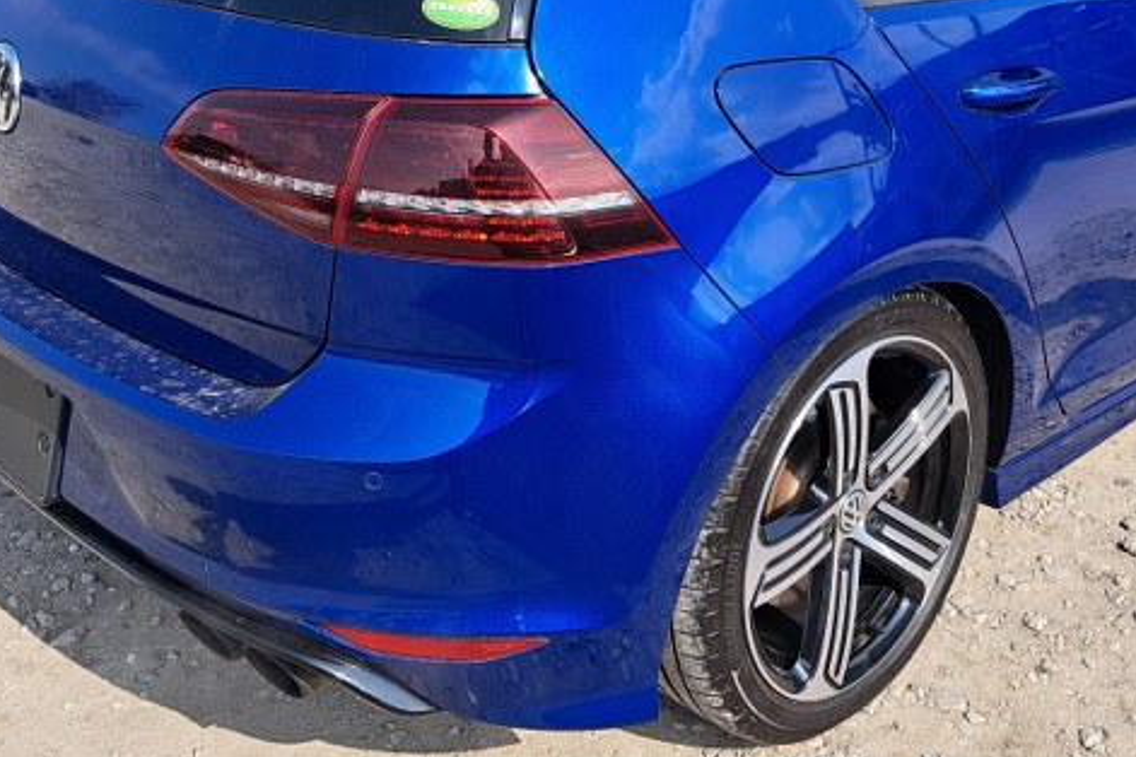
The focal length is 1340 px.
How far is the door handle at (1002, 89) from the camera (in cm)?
187.9
